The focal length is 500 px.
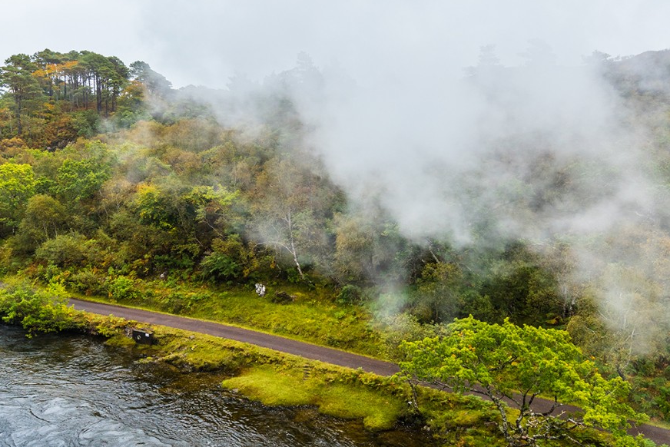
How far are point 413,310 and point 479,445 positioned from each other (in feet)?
28.2

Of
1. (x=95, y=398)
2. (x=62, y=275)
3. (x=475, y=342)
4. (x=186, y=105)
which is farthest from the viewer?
(x=186, y=105)

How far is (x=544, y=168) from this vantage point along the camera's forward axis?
104 ft

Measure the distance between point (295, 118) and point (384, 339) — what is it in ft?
77.8

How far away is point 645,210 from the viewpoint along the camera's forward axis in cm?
2830

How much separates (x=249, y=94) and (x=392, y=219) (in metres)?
29.6

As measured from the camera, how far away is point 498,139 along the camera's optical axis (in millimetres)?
34391

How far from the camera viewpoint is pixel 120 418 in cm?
2214

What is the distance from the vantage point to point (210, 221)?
38002 mm

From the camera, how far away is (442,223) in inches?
1184

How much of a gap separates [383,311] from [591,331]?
1090 centimetres

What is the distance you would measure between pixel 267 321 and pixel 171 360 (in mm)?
6265

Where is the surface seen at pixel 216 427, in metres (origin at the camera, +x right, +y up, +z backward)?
(-5.17, -8.68, -21.82)

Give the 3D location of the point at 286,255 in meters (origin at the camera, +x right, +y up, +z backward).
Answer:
(-3.47, -2.06, -34.49)

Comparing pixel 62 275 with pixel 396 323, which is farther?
pixel 62 275

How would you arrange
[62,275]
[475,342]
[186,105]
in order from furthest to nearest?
[186,105], [62,275], [475,342]

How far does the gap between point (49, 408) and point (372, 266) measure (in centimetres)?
1847

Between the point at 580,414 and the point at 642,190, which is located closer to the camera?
the point at 580,414

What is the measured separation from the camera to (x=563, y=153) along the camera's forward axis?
107 ft

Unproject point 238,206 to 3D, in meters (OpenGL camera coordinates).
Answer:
(-7.26, 1.37, -36.73)

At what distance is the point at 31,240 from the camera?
3998 cm

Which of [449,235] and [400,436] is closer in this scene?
[400,436]

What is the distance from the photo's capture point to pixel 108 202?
4035 centimetres
